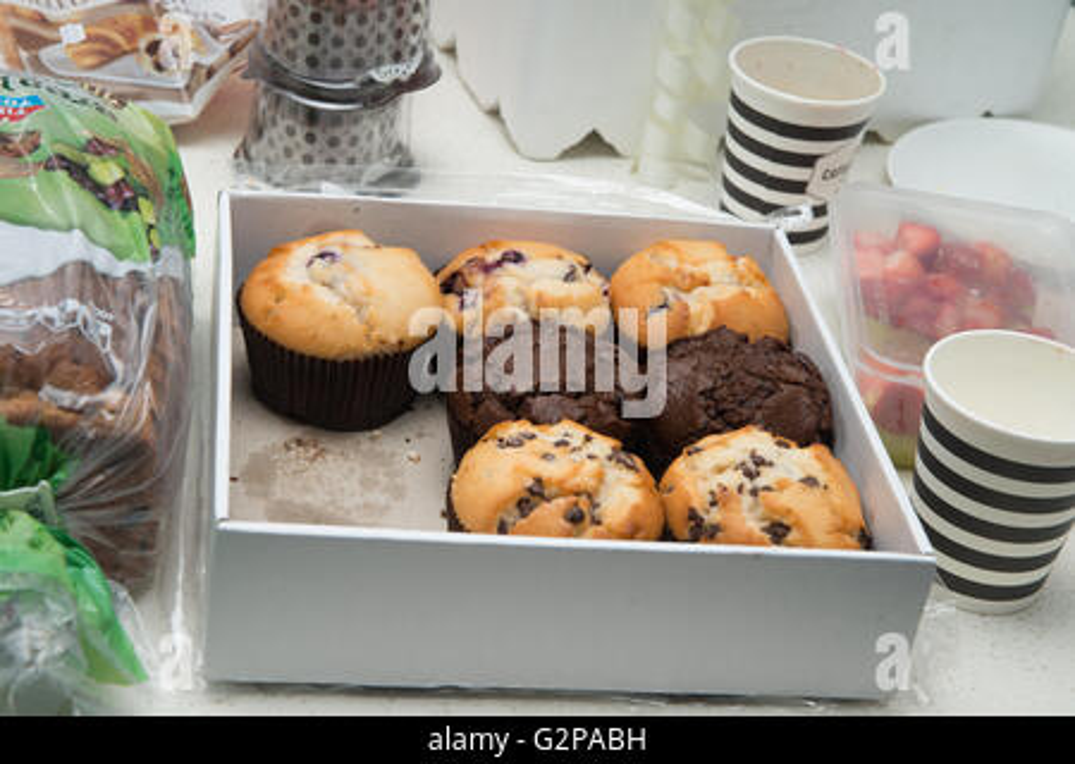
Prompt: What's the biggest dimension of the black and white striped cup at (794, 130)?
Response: ~10.8 centimetres

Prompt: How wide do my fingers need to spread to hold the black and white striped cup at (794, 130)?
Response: ~7.0 centimetres

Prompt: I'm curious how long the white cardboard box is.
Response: ~28.2 centimetres

